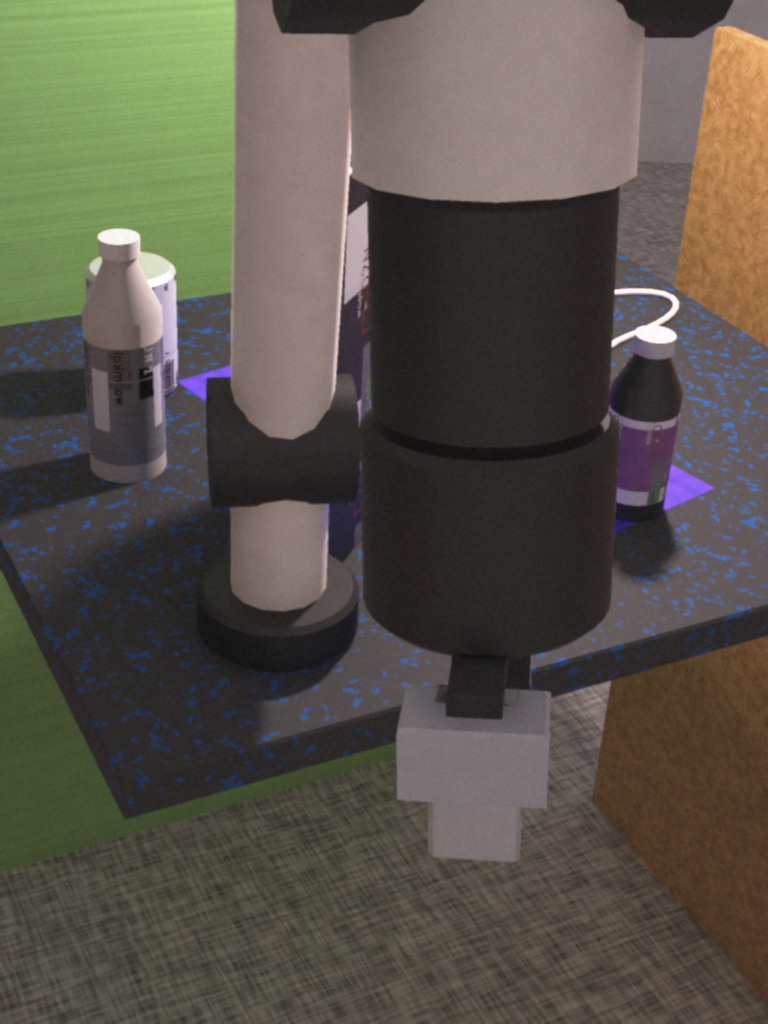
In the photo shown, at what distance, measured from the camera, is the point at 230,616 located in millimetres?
978

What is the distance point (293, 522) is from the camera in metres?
0.953

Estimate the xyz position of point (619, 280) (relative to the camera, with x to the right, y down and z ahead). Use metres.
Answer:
(0.243, -0.238, 1.576)

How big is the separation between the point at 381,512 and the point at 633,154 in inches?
3.84

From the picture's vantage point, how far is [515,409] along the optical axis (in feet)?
1.091

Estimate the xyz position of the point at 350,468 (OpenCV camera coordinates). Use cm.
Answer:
(-2.0, -2.6, 92.7)

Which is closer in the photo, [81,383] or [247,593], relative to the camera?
[247,593]

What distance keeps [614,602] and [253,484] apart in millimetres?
295

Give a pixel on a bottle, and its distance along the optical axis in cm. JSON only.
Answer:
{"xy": [124, 365], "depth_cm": 112.9}

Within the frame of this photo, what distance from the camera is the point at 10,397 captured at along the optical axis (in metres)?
1.291

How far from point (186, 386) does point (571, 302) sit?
102.1cm

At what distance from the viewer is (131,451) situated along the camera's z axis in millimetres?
1168

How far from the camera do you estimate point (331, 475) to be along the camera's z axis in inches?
36.53

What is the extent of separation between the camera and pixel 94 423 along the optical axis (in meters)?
1.164

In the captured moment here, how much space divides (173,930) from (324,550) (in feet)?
3.619

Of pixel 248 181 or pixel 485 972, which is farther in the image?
pixel 485 972

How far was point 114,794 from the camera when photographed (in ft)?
3.007

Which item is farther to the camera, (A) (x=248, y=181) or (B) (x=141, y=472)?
(B) (x=141, y=472)
